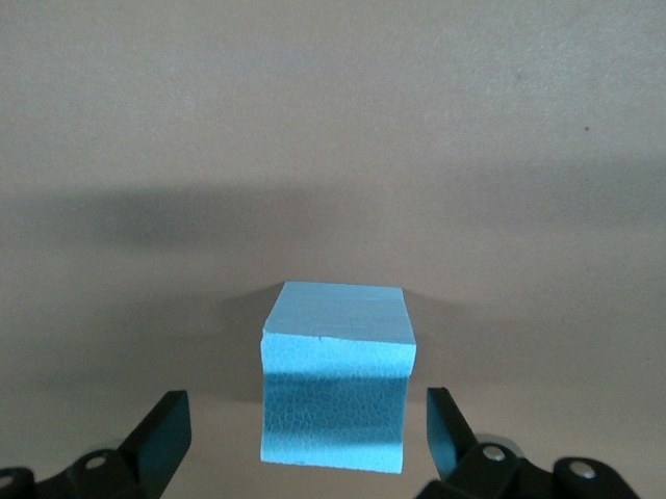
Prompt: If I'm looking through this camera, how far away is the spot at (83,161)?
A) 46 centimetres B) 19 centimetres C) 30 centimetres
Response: B) 19 centimetres

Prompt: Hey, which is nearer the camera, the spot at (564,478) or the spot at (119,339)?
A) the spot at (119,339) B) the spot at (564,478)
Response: B) the spot at (564,478)

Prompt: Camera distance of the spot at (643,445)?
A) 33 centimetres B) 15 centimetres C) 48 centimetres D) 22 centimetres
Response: D) 22 centimetres

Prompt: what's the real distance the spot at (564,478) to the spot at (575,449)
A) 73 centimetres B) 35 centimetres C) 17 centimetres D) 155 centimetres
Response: C) 17 centimetres

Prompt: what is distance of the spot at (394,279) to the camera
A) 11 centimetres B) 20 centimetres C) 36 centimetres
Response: B) 20 centimetres

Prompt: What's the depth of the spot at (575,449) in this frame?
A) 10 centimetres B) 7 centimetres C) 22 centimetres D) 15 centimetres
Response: C) 22 centimetres

